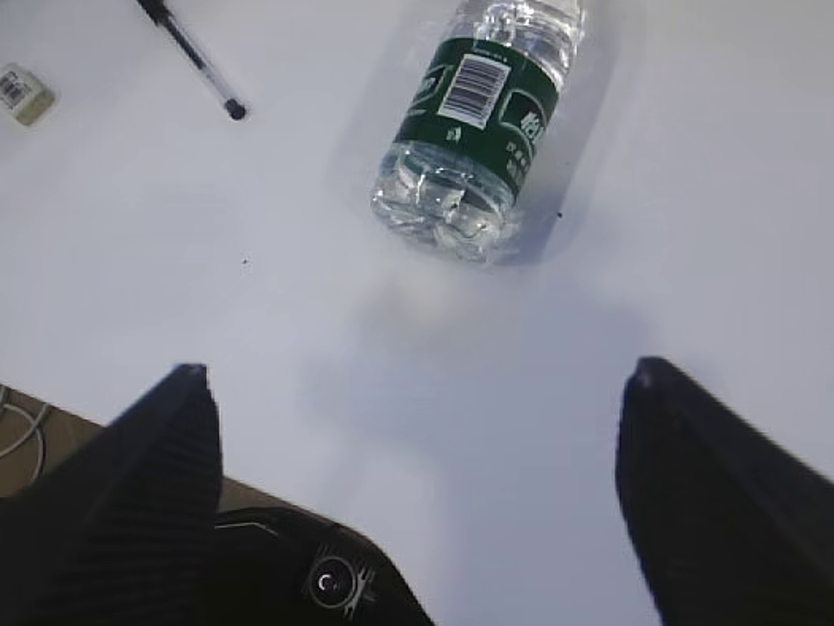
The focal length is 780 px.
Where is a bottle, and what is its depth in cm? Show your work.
Pixel: (455, 166)
Opposite edges: (437, 50), (558, 94)
Span in pixels = √((558 − 437)² + (94 − 50)²) = 129 px
Real span ≈ 5.7 cm
Distance from the camera = focal length × real span ÷ span in pixels = 780 × 5.7 ÷ 129 = 34.5 cm
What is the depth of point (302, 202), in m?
0.39
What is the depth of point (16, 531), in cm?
7.4
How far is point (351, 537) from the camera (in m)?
0.34
